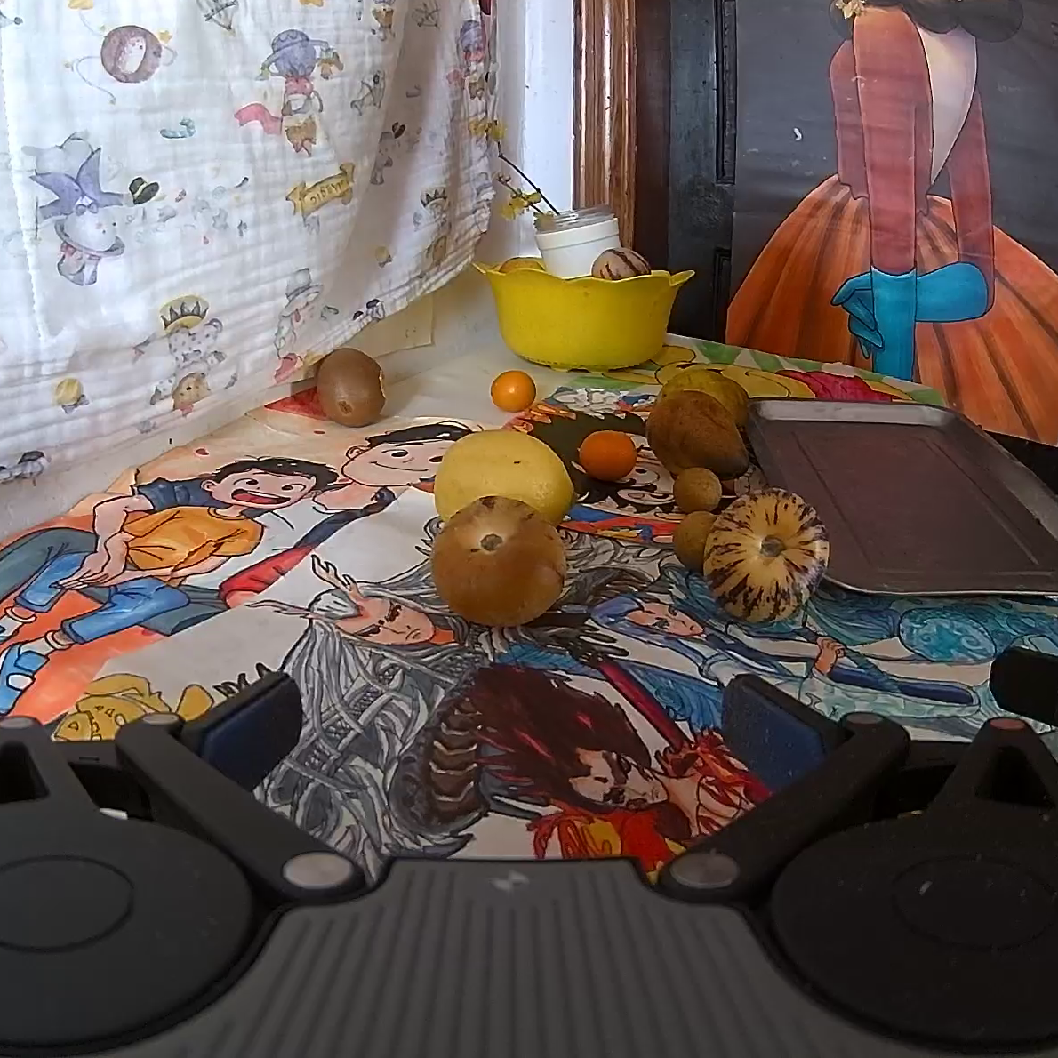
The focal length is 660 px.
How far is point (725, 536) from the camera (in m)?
0.240
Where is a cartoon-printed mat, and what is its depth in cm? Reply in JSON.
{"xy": [169, 579], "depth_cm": 26.7}
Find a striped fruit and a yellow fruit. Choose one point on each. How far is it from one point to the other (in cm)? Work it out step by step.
Striped fruit: pixel (766, 557), depth ~ 23.2 cm
Yellow fruit: pixel (504, 476), depth ~ 27.7 cm
Gap across the image ~ 10.3 cm
Depth gap = 27.7 - 23.2 = 4.5 cm
Total distance = sqrt(gap across the image**2 + depth gap**2) = sqrt(10.3**2 + 4.5**2) = 11.2 cm
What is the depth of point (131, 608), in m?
0.237
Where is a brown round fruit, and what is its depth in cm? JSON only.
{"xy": [498, 561], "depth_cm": 22.9}
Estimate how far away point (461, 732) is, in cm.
18.2
